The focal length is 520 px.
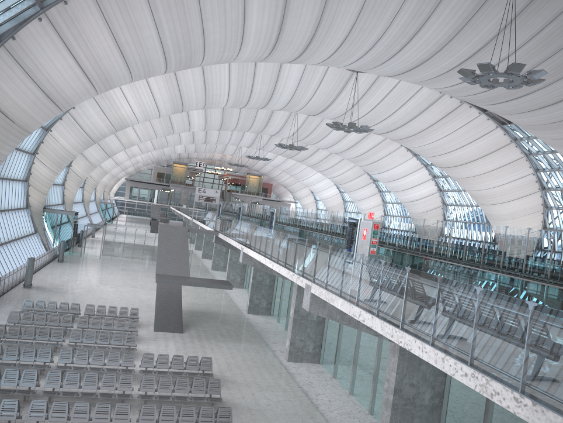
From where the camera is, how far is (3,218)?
117 feet

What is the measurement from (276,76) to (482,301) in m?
39.4

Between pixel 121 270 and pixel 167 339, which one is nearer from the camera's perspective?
pixel 167 339

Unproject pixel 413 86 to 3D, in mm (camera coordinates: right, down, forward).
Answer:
(11459, -10822, 45041)

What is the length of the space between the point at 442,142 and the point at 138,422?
144 ft

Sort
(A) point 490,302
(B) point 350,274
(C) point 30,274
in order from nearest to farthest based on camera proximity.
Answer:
(A) point 490,302
(B) point 350,274
(C) point 30,274

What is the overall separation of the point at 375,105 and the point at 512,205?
19.0m

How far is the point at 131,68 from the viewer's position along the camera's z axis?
27.7 m

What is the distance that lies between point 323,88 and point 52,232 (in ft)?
93.4

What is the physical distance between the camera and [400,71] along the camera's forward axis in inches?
1340

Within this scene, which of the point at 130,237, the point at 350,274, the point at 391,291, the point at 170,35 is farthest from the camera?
the point at 130,237

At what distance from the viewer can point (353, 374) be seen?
2045 cm

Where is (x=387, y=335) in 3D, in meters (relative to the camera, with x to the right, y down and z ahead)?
(1.88, 2.19, 9.17)

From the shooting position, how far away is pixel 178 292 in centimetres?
2972

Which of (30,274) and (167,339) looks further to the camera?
(30,274)

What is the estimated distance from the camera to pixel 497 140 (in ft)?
161

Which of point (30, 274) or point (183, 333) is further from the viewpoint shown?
point (30, 274)

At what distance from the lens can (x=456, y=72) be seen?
32766 mm

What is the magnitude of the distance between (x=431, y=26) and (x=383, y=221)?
11919 mm

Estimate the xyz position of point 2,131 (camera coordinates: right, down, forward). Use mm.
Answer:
(-14023, -3985, 26004)

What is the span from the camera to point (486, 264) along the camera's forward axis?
16.5 m

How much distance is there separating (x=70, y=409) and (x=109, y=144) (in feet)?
166

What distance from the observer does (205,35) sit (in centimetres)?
2700
